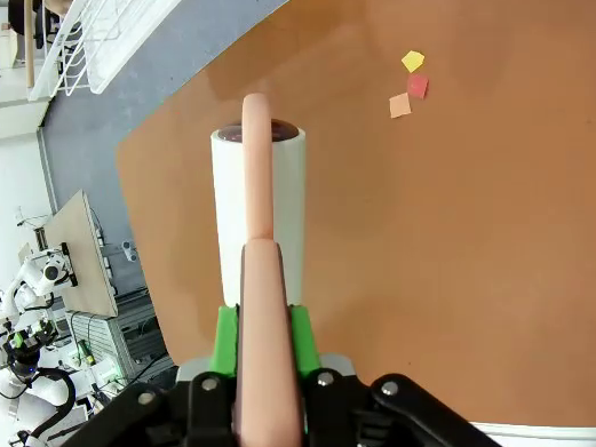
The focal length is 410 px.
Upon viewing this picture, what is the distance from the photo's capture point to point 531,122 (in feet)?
1.186

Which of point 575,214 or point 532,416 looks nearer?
point 575,214

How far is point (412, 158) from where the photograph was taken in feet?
1.574

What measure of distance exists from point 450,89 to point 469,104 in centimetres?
2.9

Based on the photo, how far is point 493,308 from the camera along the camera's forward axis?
428 mm

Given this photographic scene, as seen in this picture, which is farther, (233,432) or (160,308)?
(160,308)

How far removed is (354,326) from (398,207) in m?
0.201

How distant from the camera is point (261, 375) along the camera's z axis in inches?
4.76

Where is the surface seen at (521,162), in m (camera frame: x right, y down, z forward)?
(0.229, -0.062, 0.379)

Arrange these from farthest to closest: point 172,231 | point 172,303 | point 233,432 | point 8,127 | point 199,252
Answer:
point 8,127 → point 172,303 → point 172,231 → point 199,252 → point 233,432

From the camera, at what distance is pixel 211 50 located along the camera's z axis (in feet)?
6.688

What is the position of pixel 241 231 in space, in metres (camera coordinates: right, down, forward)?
(-0.029, 0.004, 0.211)

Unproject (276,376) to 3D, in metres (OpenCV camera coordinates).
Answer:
(-0.006, 0.047, 0.121)

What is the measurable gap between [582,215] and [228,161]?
33.9cm

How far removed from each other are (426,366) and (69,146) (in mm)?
4881

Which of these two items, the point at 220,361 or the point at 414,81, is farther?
the point at 414,81

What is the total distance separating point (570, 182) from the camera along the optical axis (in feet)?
1.121

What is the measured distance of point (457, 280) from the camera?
1.511ft

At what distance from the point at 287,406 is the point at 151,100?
2.836 m

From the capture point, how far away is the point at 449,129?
43.6 cm

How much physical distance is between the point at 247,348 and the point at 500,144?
368mm

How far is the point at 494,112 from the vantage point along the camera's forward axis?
39.0 cm

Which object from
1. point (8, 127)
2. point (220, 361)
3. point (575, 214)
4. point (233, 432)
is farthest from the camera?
point (8, 127)
